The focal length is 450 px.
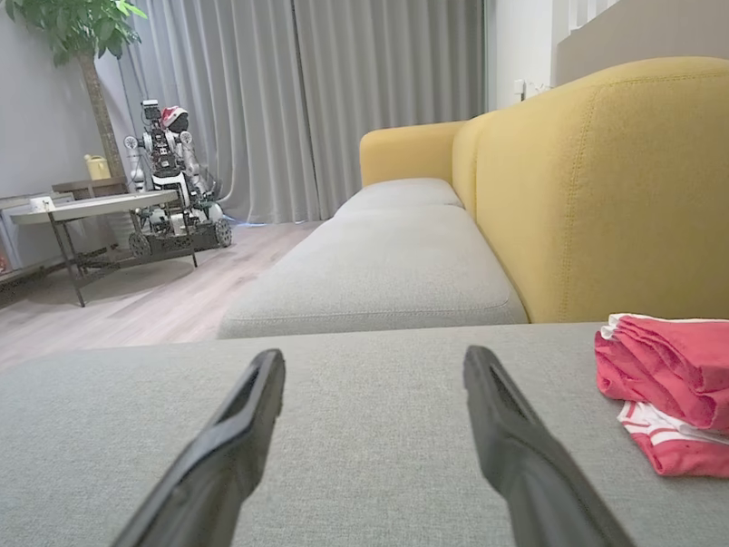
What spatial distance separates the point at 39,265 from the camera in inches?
94.81

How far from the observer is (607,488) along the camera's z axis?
28.5 cm

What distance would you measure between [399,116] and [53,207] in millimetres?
2509

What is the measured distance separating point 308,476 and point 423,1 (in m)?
3.783

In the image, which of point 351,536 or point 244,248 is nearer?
point 351,536

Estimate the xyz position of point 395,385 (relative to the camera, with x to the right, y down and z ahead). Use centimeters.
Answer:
(3.0, 10.6, 42.6)

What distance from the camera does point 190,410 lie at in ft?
1.382

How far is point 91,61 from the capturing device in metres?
3.256

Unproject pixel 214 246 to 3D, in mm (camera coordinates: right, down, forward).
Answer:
(-1001, -180, 3038)

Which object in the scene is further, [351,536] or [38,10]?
[38,10]

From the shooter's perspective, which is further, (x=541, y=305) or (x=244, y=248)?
(x=244, y=248)

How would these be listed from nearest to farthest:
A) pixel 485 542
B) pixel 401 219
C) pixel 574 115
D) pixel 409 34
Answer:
1. pixel 485 542
2. pixel 574 115
3. pixel 401 219
4. pixel 409 34

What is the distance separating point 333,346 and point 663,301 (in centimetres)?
48.1

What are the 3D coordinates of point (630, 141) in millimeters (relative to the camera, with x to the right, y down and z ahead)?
(351, -174, 592)

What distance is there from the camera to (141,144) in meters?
2.874

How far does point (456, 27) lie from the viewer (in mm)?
3408

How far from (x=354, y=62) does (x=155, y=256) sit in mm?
2116

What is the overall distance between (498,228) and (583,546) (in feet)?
3.655

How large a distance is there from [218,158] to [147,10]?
126.4 centimetres

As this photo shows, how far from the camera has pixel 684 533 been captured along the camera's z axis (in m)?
0.250

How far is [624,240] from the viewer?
62.7cm

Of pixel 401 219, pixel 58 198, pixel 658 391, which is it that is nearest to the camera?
pixel 658 391

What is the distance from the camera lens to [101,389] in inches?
19.35
